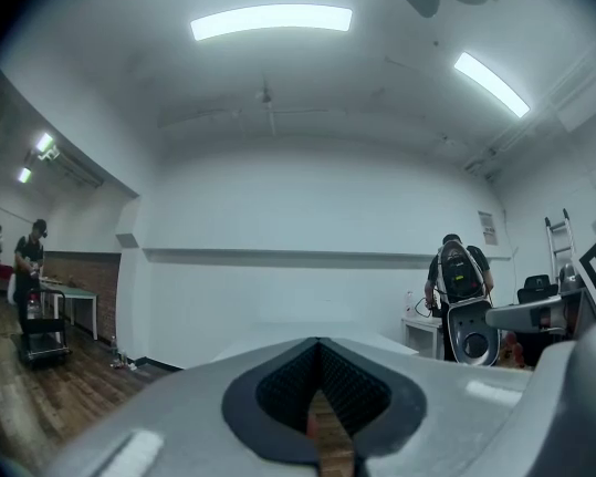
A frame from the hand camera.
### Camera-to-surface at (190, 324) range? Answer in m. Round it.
about 1.5 meters

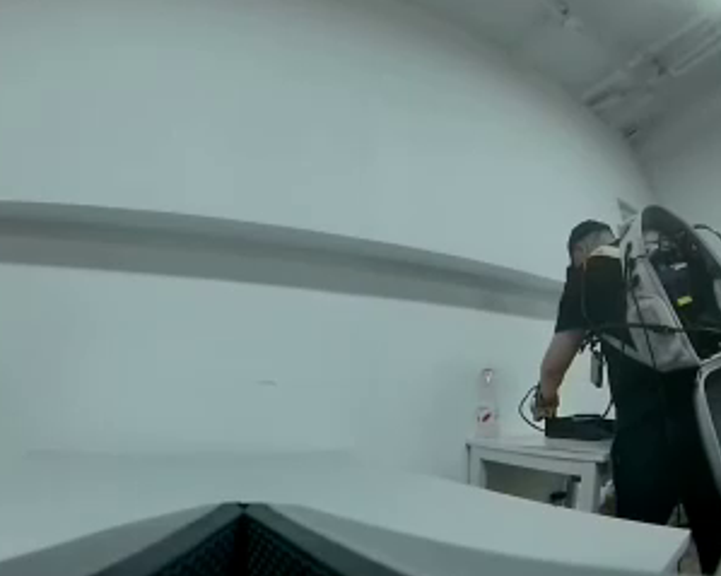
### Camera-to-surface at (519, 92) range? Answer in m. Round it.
about 2.1 meters

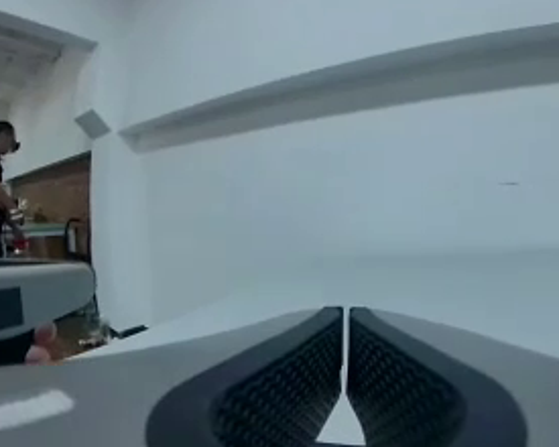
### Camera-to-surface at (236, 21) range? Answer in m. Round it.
about 1.3 meters

